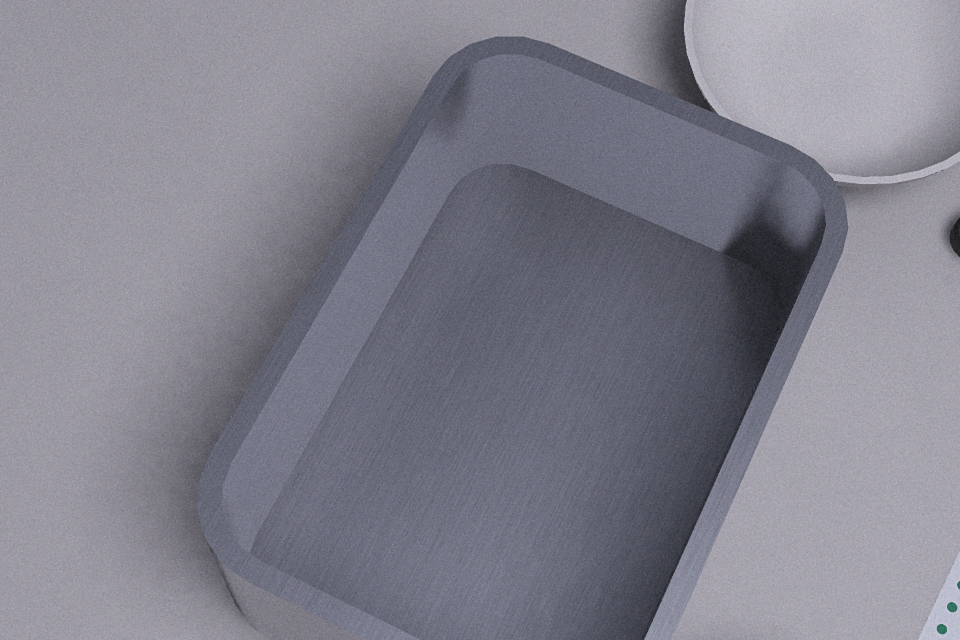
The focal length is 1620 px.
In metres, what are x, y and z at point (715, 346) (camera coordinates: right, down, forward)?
(0.086, 0.010, 0.592)

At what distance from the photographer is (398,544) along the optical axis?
559 mm

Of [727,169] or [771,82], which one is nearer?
[727,169]

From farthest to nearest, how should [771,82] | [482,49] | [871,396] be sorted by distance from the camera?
[771,82]
[871,396]
[482,49]

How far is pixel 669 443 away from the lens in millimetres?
576

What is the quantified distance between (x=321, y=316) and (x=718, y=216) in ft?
0.52

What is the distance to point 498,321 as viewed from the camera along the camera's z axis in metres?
0.59

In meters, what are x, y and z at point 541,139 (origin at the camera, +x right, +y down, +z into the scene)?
(0.023, -0.067, 0.597)

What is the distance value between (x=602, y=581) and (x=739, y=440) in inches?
3.42

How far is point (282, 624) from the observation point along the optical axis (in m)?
0.51

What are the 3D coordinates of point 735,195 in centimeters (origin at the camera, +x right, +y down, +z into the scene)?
(9.0, -4.4, 56.9)

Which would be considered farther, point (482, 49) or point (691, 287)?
point (691, 287)

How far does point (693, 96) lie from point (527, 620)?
0.22 meters

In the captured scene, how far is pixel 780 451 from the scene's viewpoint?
22.81 inches

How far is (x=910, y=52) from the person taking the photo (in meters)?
0.65

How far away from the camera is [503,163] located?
621mm

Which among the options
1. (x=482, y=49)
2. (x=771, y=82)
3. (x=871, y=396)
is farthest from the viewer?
(x=771, y=82)

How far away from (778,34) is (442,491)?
0.23 m

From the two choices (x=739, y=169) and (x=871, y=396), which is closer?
(x=739, y=169)

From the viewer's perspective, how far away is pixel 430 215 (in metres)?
0.60

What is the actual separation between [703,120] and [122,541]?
24.6 cm

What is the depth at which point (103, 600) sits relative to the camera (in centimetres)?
55.1

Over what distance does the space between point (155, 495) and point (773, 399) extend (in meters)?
0.22
